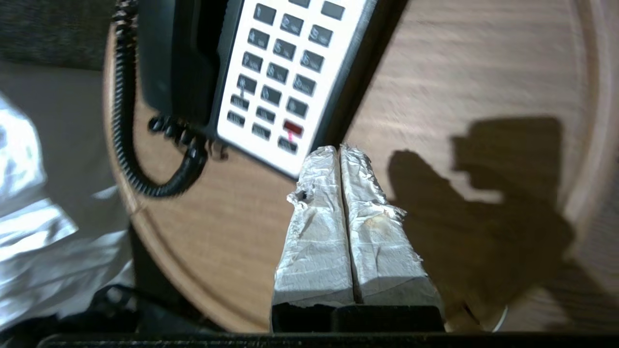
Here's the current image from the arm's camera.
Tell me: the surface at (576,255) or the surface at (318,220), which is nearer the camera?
The surface at (318,220).
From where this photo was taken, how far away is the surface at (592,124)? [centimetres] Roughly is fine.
16 cm.
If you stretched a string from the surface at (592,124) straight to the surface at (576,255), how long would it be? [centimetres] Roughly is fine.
7 cm.
